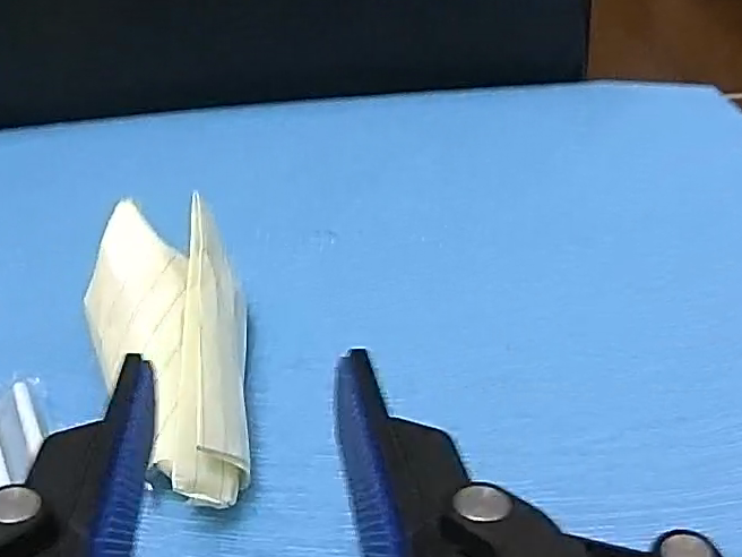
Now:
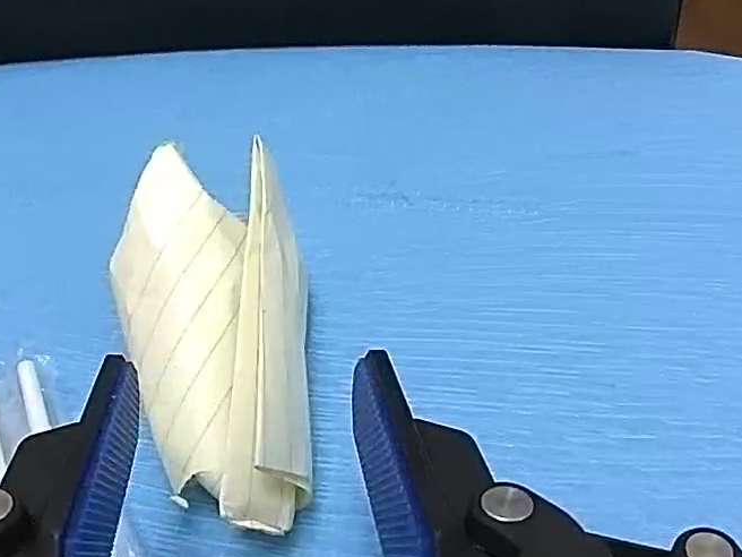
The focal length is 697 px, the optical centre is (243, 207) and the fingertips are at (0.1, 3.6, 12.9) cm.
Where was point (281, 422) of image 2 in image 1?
[219, 418]
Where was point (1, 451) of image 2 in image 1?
[4, 458]
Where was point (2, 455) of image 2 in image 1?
[8, 461]
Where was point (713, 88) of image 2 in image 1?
[623, 117]
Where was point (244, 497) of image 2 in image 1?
[192, 476]
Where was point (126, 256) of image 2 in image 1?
[96, 292]
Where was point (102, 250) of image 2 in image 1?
[77, 289]
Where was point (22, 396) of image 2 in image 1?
[17, 411]
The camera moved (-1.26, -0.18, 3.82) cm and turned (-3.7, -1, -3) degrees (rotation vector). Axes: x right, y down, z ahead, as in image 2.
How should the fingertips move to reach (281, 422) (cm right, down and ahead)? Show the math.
Same point in image 1: (219, 418)
Lens distortion: small
Corrected for the turn = (219, 418) rotated by (3.7, 1, 3) degrees = (222, 368)
Parallax in x = 222 - 281 = -59 px
Pixels from centre = 222 - 243 = -21 px
Depth = (focal length * move right - pixels from centre * move ahead) / parallax = (697 * (-1.26) - (-21) * 3.82) / (-59) = (-878.22 - (-80.22)) / (-59) = -798 / (-59) = 13.5 cm
Right of the camera ≈ 0.8 cm
Down from the camera ≈ 4.3 cm
From the fingertips = (right, down, depth) - fingertips = (0.8, 4.3, 13.5) - (0.1, 3.6, 12.9) = (0.7, 0.7, 0.6) cm
If I closed now, would that point be between the fingertips? yes
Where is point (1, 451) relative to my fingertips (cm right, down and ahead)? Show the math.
Same point in image 1: (4, 458)
Lens distortion: large, but it has little effect on this depth
Corrected for the turn = (4, 458) rotated by (3.7, 1, 3) degrees = (11, 395)
Parallax in y = 395 - 451 = -56 px
Pixels from centre = 395 - 207 = 188 px
Depth = (focal length * move down - pixels from centre * move ahead) / parallax = (697 * (-0.18) - 188 * 3.82) / (-56) = (-125.46 - 718.16) / (-56) = -843.62 / (-56) = 15.1 cm
Right of the camera ≈ -5.7 cm
Down from the camera ≈ 5.8 cm
From the fingertips = (right, down, depth) - fingertips = (-5.7, 5.8, 15.1) - (0.1, 3.6, 12.9) = (-5.8, 2.2, 2.2) cm
If I closed now, would that point be between the fingertips? no
